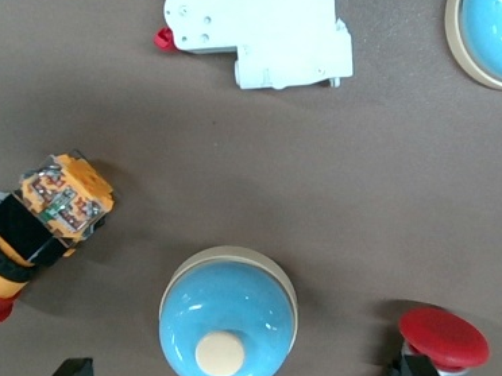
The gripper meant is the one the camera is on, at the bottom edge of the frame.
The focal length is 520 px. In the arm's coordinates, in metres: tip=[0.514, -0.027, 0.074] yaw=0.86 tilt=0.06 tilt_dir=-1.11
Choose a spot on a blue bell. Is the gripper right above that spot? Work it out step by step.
Blue bell: pixel (227, 321)
Spot straight below the gripper: (257, 301)
Gap right in the picture ≈ -0.013 m
Gap up in the picture ≈ -0.007 m
Picture right, in the arm's axes = (cos(yaw), sin(yaw)) = (cos(0.86), sin(0.86)) = (0.652, 0.758)
Picture up, in the arm's axes = (-sin(yaw), cos(yaw)) = (-0.758, 0.652)
Move = gap right × picture right + gap up × picture up = -0.013 × (0.652, 0.758) + (-0.007) × (-0.758, 0.652) = (-0.003, -0.014) m
Goal = tip + move = (0.514, -0.027) + (-0.003, -0.014) = (0.511, -0.041) m
Distance to move = √((-0.003)² + (-0.014)²) = 0.014 m
Lined up (within 0.02 m)? 0.014 < 0.02, so yes
